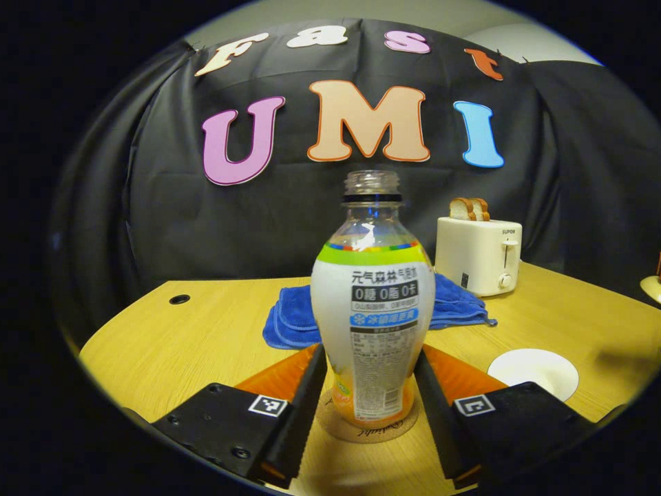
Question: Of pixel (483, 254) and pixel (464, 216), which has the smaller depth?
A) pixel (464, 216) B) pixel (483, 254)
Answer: B) pixel (483, 254)

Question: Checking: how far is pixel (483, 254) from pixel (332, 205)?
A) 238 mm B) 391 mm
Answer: B) 391 mm

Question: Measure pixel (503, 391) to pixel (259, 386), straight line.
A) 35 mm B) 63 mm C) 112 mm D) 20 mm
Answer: C) 112 mm

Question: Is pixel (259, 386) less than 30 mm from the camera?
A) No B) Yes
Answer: A) No

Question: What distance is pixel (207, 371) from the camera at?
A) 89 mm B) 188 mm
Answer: B) 188 mm

